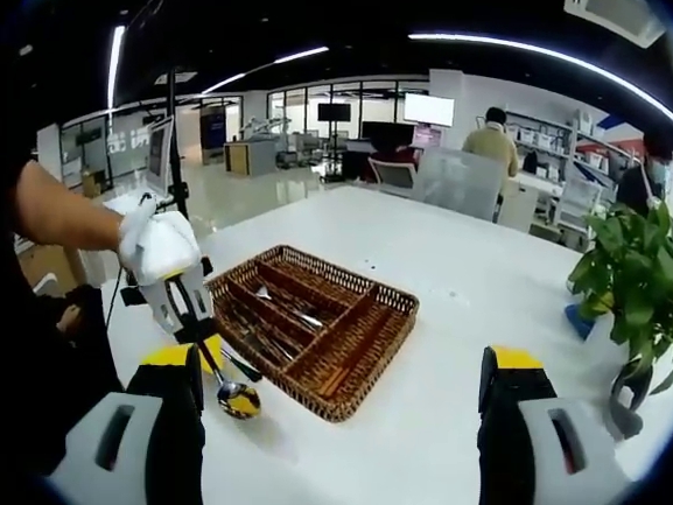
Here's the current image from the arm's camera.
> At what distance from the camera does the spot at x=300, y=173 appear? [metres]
5.338 m
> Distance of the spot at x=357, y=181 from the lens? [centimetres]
441.6 cm
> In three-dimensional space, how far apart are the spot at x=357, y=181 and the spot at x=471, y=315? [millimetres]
4219 mm
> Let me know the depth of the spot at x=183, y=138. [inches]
203.8 in
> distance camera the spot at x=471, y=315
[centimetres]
45.6 cm
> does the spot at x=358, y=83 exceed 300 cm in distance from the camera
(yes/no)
yes
